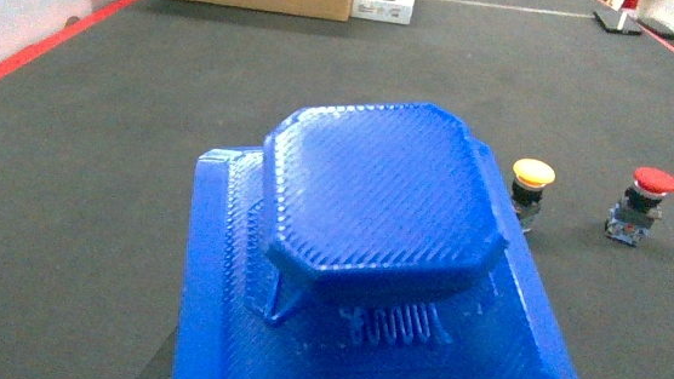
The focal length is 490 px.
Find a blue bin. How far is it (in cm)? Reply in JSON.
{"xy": [367, 328], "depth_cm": 6.2}
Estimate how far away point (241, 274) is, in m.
0.066
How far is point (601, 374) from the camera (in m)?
0.392
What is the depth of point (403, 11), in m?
1.150
